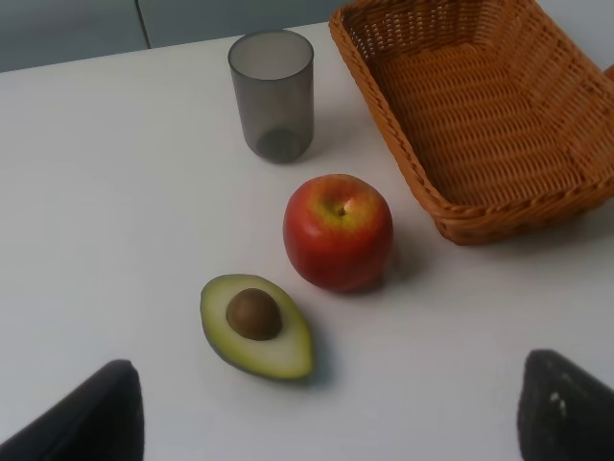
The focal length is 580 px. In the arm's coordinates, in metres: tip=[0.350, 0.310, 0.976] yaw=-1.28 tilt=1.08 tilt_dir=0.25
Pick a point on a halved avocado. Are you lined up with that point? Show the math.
Halved avocado: pixel (256, 325)
Going straight down, the gripper lands: below the image
Gap right in the image ≈ -0.024 m
Gap up in the image ≈ 0.127 m
Image right, in the arm's axes = (cos(yaw), sin(yaw)) = (cos(-1.28), sin(-1.28)) = (0.287, -0.958)
Image up, in the arm's axes = (-sin(yaw), cos(yaw)) = (0.958, 0.287)
Move = gap right * image right + gap up * image up = -0.024 * (0.287, -0.958) + 0.127 * (0.958, 0.287) = (0.115, 0.059) m
New position = tip + move = (0.350, 0.310) + (0.115, 0.059) = (0.465, 0.369) m
Distance to move = sqrt(0.115^2 + 0.059^2) = 0.129 m
Lined up (within 0.02 m)? 0.129 >= 0.02, so no
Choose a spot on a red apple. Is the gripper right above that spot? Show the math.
Red apple: pixel (338, 231)
Going straight down, the gripper lands: below the image
Gap right in the image ≈ 0.027 m
Gap up in the image ≈ 0.182 m
Image right, in the arm's axes = (cos(yaw), sin(yaw)) = (cos(-1.28), sin(-1.28)) = (0.287, -0.958)
Image up, in the arm's axes = (-sin(yaw), cos(yaw)) = (0.958, 0.287)
Move = gap right * image right + gap up * image up = 0.027 * (0.287, -0.958) + 0.182 * (0.958, 0.287) = (0.182, 0.026) m
New position = tip + move = (0.350, 0.310) + (0.182, 0.026) = (0.532, 0.336) m
Distance to move = sqrt(0.182^2 + 0.026^2) = 0.184 m
Lined up (within 0.02 m)? 0.184 >= 0.02, so no
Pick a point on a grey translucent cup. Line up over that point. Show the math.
Grey translucent cup: pixel (271, 92)
Going straight down, the gripper lands: below the image
Gap right in the image ≈ -0.020 m
Gap up in the image ≈ 0.306 m
Image right, in the arm's axes = (cos(yaw), sin(yaw)) = (cos(-1.28), sin(-1.28)) = (0.287, -0.958)
Image up, in the arm's axes = (-sin(yaw), cos(yaw)) = (0.958, 0.287)
Move = gap right * image right + gap up * image up = -0.020 * (0.287, -0.958) + 0.306 * (0.958, 0.287) = (0.287, 0.107) m
New position = tip + move = (0.350, 0.310) + (0.287, 0.107) = (0.637, 0.417) m
Distance to move = sqrt(0.287^2 + 0.107^2) = 0.306 m
Lined up before moving (within 0.02 m)? 0.306 >= 0.02, so no
